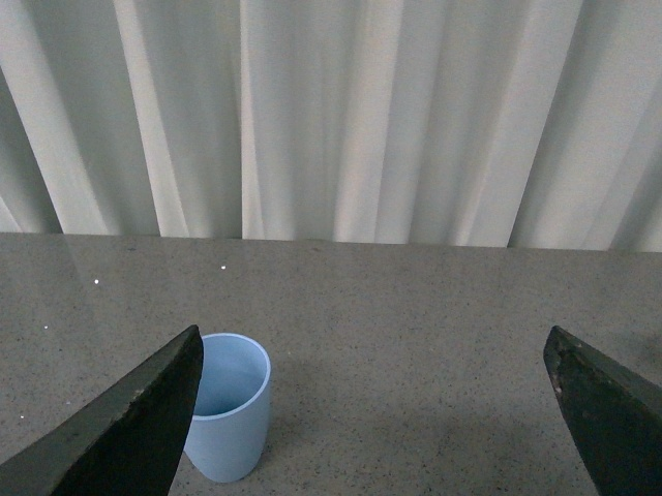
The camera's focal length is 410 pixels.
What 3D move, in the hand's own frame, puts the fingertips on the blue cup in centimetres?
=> Left: 8.4 centimeters, down: 19.5 centimeters, forward: 10.7 centimeters.
